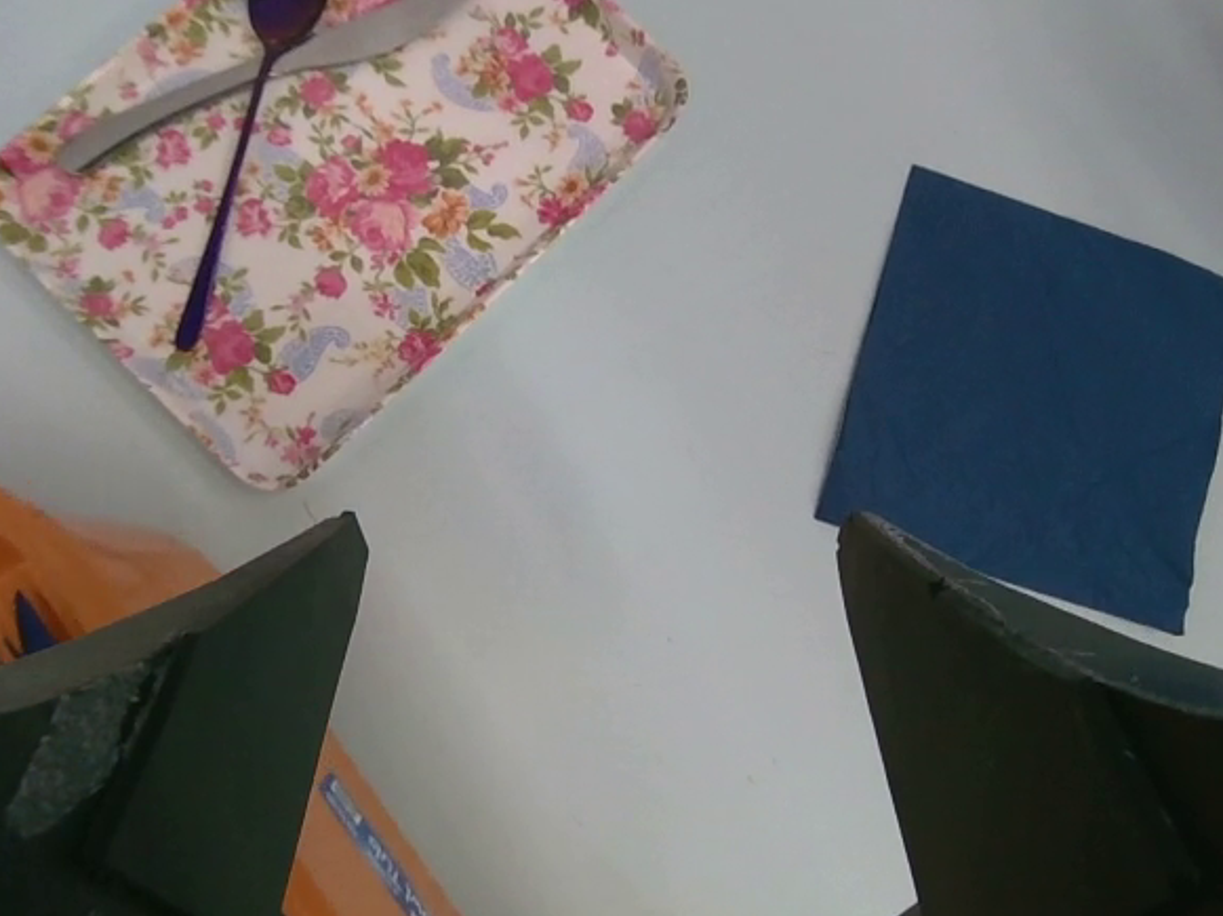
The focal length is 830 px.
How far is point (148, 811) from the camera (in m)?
0.08
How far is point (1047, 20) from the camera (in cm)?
45.5
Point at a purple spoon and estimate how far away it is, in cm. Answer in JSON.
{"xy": [247, 129], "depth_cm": 40.1}
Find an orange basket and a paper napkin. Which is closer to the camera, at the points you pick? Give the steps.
Orange basket: pixel (53, 582), depth ≈ 22.4 cm
Paper napkin: pixel (1043, 392), depth ≈ 43.0 cm
Comparison: 22.4 < 43.0
Answer: orange basket
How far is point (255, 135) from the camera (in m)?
0.41
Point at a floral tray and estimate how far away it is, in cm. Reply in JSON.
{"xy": [474, 203], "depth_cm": 41.3}
